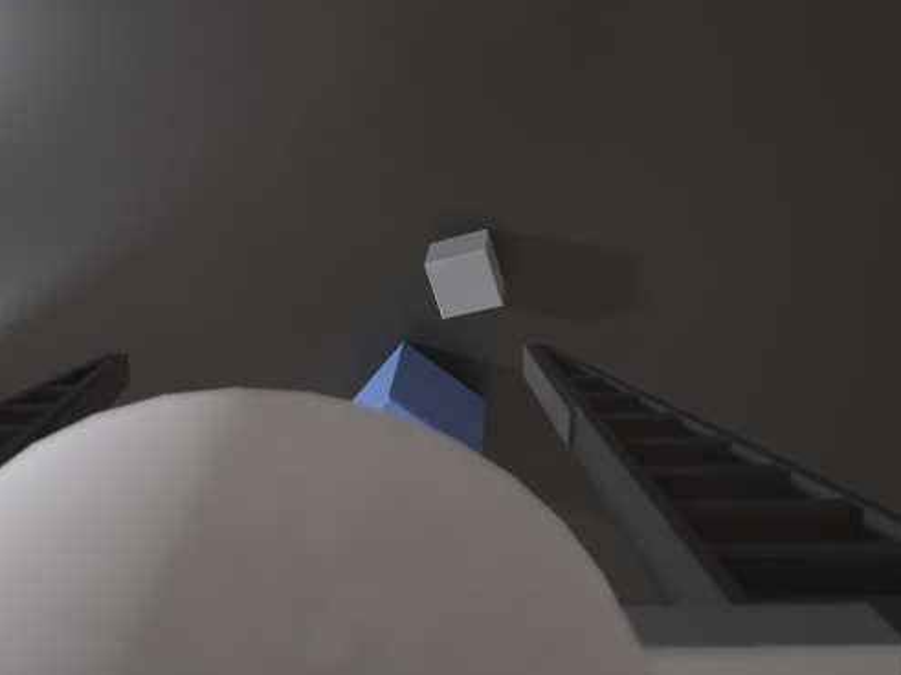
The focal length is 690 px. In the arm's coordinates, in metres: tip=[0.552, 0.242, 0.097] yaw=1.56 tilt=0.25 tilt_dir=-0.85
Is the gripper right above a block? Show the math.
Block: pixel (465, 274)
Spot straight below the gripper: (402, 199)
Gap right in the image: about 0.025 m
Gap up in the image: about -0.020 m
Image right, in the arm's axes = (cos(yaw), sin(yaw)) = (cos(1.56), sin(1.56)) = (0.011, 1.000)
Image up, in the arm's axes = (-sin(yaw), cos(yaw)) = (-1.000, 0.011)
Move = gap right * image right + gap up * image up = 0.025 * (0.011, 1.000) + (-0.020) * (-1.000, 0.011) = (0.020, 0.025) m
Target = tip + move = (0.552, 0.242) + (0.020, 0.025) = (0.572, 0.267) m
Length of the move = sqrt(0.020^2 + 0.025^2) = 0.032 m
Lined up (within 0.02 m)? 0.032 >= 0.02, so no
